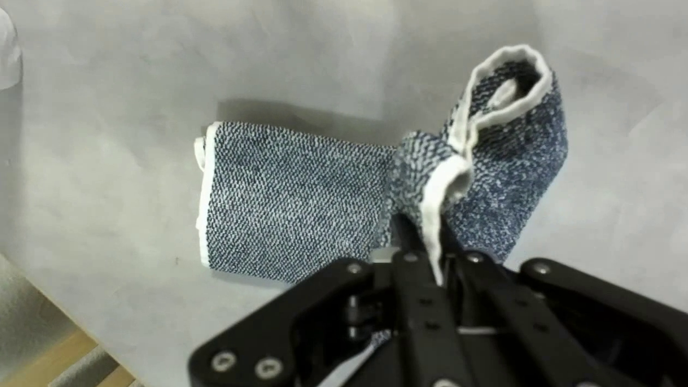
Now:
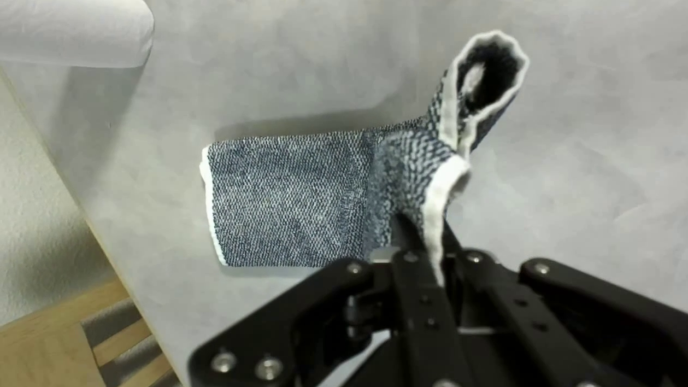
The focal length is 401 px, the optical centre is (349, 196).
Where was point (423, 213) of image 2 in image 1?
moved
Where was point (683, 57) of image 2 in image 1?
out of view
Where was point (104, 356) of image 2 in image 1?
out of view
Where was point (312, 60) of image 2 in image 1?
[215, 26]
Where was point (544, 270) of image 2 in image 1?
on the gripper
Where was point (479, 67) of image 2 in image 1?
moved
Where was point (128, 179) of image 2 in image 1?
[51, 218]
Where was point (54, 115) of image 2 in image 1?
out of view
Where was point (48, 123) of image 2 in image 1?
out of view
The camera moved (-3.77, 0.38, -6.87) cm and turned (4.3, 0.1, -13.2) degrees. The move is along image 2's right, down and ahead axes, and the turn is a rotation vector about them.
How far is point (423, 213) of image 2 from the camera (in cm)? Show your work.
In image 1: it moved, so can't triangulate
Depth by eye ~ 14.3 cm
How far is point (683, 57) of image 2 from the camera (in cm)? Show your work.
In image 1: out of view, so can't triangulate
Depth by eye ~ 33.1 cm
